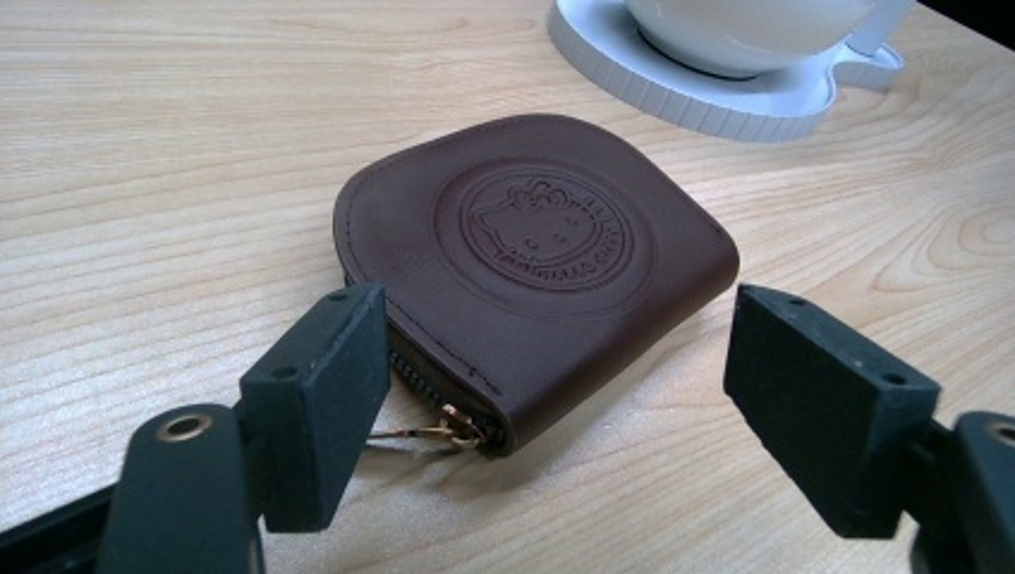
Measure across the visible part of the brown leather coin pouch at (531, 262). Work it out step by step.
Physical span ≈ 8.6 cm
Endpoints: (436, 141), (617, 371)
Span in pixels = sqrt((617 - 436)^2 + (371 - 141)^2) = 293 px
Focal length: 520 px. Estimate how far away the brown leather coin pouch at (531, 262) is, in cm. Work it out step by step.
Distance from the camera = focal length * physical span / span in pixels = 520 * 8.6 / 293 = 15.3 cm
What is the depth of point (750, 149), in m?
0.256
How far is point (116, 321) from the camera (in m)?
0.128
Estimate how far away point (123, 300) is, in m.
0.132
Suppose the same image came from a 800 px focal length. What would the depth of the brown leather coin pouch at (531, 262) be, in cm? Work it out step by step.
Distance from the camera = focal length * physical span / span in pixels = 800 * 8.6 / 293 = 23.5 cm
